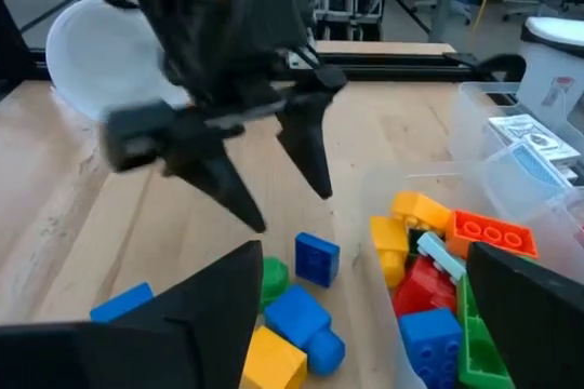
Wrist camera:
Q: is the green block at (482, 373) close enough for the fingertips if they can only reach 30 centimeters? Yes or no?
A: yes
Q: Tell me the move, in the camera's own directions (left/right, up/down, forward/back), that brings the small blue block at (317, 253) to where the green block at (482, 373) is.
A: 9.8 centimeters to the right, 5.6 centimeters down, 7.5 centimeters back
Q: Up or down in the image: which way must the orange block at (474, 227) move to reach the green block at (482, 373)?
A: down
Q: In the camera image, which side of the gripper is the orange block at (474, 227) on: left or right?
A: right
Q: Would a 8.9 centimeters forward shift leave the gripper's fingertips beyond the orange block at (474, 227)? Yes or no?
A: no
